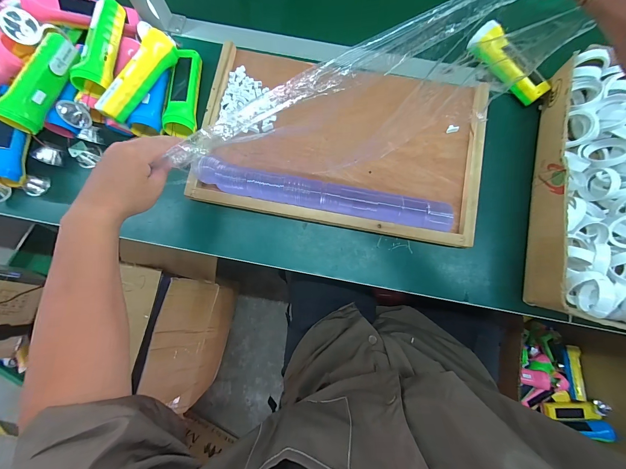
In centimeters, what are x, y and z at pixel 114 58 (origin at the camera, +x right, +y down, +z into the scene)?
(-32.1, -28.5, 42.9)

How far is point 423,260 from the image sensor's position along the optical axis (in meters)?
0.44

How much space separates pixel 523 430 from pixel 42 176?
2.427ft

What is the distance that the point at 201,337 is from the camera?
0.83m

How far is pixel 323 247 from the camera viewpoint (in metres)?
0.45

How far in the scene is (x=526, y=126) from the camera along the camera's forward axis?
18.77 inches

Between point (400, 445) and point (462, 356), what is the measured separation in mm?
294

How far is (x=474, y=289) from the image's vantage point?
43.6 centimetres

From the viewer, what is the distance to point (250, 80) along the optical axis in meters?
0.48

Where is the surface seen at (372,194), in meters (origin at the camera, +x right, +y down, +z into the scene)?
(0.092, -0.063, 0.410)

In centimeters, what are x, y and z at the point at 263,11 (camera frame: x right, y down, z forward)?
(-16.2, -73.6, 87.5)

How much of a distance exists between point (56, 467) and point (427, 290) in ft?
1.54

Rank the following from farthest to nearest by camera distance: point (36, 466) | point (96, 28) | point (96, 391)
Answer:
1. point (96, 28)
2. point (96, 391)
3. point (36, 466)

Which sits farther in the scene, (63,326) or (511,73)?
(511,73)

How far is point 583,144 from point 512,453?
502mm

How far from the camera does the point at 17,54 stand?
0.41 meters

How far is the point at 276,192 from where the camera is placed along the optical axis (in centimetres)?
41.4

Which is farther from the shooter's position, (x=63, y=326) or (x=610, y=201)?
(x=610, y=201)

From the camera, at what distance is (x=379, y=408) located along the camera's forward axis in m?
0.30

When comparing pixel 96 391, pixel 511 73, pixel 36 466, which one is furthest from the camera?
pixel 511 73

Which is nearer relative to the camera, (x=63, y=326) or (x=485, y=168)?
(x=63, y=326)

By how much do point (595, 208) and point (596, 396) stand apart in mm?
762

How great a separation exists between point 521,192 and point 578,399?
2.611 ft
